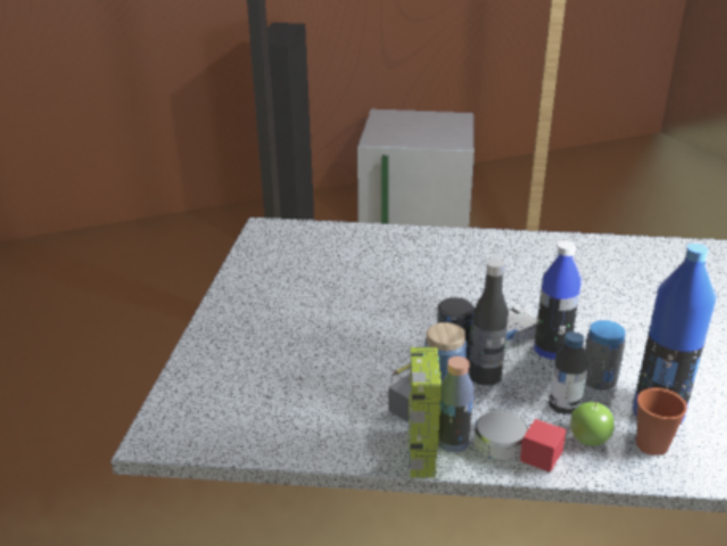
Between the cup at (657, 429) and the box at (423, 411), what's the distance? Answer in a sentence.
=> They're about 370 mm apart.
Could you estimate how far the cup at (657, 429) is from the camera? Answer in a sentence.
=> The camera is 1141 mm from the cup at (657, 429).
Find the distance between the box at (423, 411) and the camera. Answer in a sentence.
=> It's roughly 1082 mm from the lens.
Can you tell how far the bottle at (568, 374) is from the camera? Tell me briefly.
=> Around 1227 mm.
Give the 3D distance separating the bottle at (568, 374) and the jar at (605, 354). Tell me briefly.
=> 97 mm
how far between the spot at (643, 393) and the spot at (115, 497)
Tell me briefly.
=> ~1792 mm
Tell me the distance from the viewpoint to the jar at (605, 354). Answer in a sentence.
=> The camera is 1279 mm from the jar at (605, 354).
